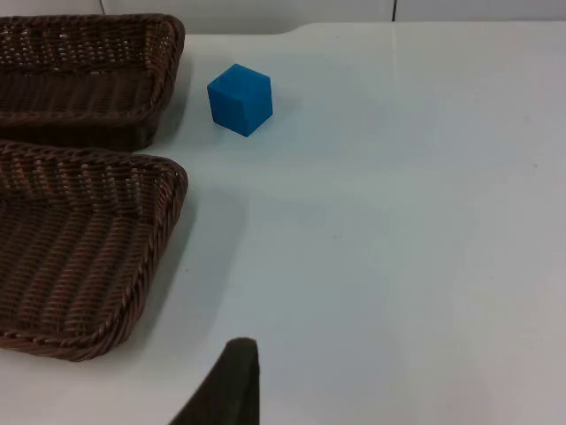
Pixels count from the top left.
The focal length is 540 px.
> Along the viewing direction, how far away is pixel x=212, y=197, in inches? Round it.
21
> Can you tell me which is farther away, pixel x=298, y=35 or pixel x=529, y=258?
pixel x=298, y=35
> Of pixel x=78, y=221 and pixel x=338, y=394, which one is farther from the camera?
pixel x=78, y=221
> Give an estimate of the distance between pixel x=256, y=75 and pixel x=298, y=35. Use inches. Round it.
7
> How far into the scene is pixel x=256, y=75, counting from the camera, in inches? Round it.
23
